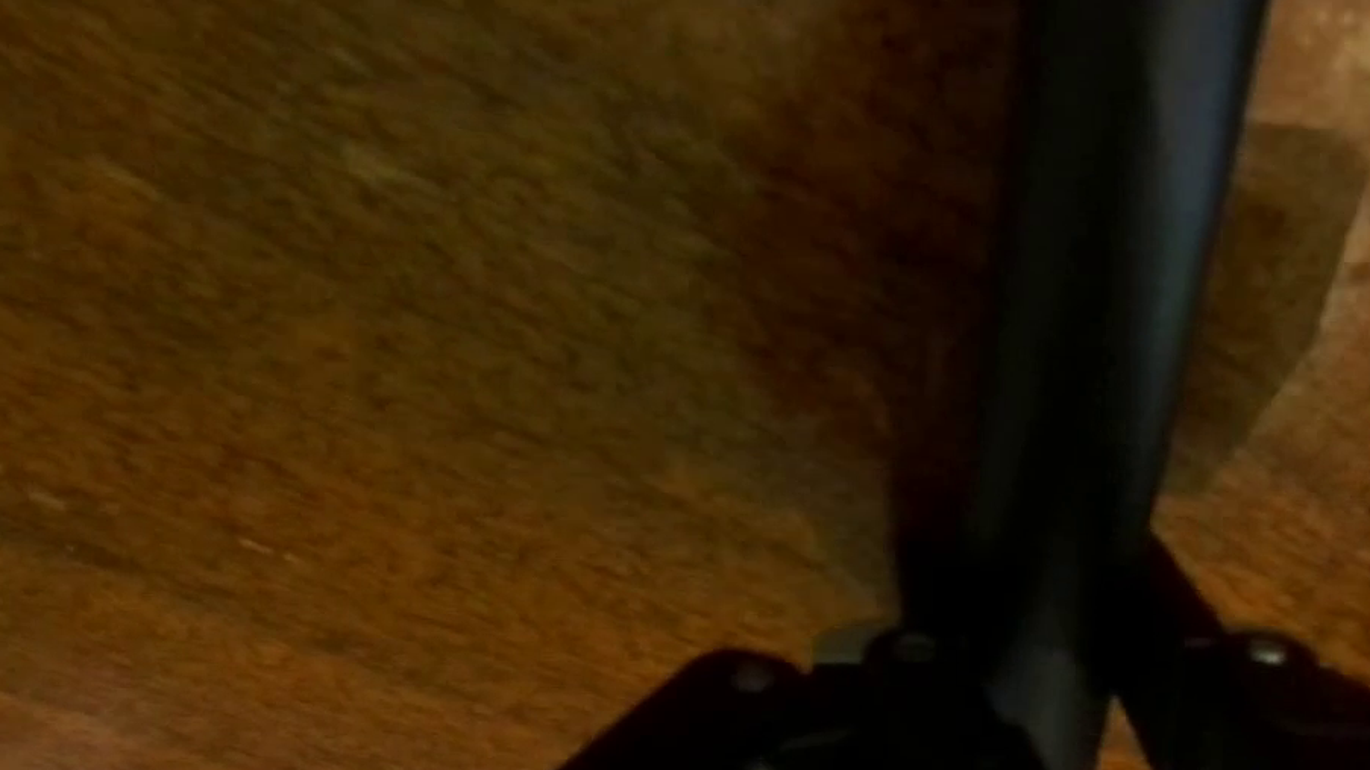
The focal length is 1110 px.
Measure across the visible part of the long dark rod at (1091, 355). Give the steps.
Real span ≈ 2.3 cm
Endpoints: (994, 335), (1181, 374)
Apparent span = √((1181 − 994)² + (374 − 335)²) = 191 px
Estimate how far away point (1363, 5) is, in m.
0.135
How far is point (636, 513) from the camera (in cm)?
17.7
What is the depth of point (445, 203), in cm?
15.2
